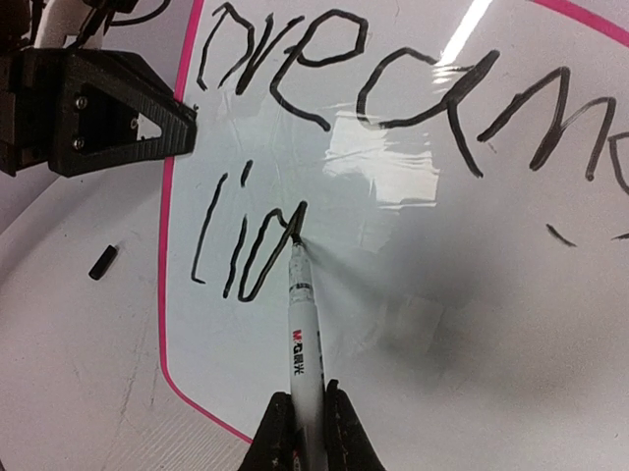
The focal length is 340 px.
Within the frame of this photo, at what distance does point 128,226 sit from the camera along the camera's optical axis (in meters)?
0.36

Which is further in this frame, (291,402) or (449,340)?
(449,340)

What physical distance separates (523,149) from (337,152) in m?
0.07

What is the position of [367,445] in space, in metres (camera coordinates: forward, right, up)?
(0.065, 0.013, -0.047)

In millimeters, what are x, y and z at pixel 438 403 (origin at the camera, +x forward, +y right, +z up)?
(133, 59, -76)

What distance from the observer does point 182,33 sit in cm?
48.0

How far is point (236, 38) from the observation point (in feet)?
0.40

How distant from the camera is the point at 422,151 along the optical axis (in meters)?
0.11

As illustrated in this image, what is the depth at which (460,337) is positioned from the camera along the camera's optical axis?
0.12m

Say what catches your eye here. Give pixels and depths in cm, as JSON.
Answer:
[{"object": "white marker", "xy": [305, 353], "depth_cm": 9.2}, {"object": "partial stroke", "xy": [256, 245], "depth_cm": 14.7}]

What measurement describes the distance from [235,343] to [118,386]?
0.18 m

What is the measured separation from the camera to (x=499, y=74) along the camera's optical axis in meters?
0.09

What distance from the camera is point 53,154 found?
138 mm

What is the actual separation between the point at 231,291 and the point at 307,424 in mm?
95

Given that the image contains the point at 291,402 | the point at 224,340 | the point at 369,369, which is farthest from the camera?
the point at 224,340

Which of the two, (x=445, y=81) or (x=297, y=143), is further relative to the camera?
(x=297, y=143)

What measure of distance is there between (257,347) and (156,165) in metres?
0.34

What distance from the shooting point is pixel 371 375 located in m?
0.14
